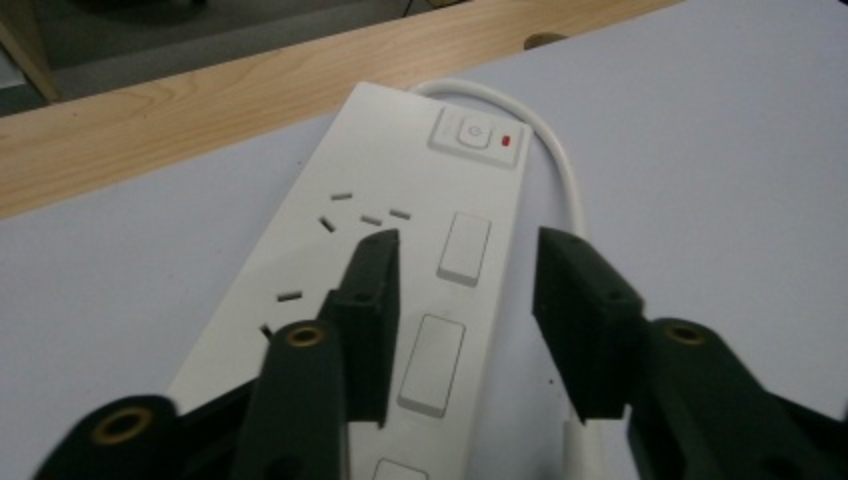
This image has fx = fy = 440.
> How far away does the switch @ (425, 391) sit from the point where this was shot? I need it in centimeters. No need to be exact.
about 13 centimeters
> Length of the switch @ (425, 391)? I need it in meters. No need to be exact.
about 0.03 meters
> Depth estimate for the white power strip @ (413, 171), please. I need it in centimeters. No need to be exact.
about 18 centimeters
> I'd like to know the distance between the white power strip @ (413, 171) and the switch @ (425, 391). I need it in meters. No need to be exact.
about 0.09 meters
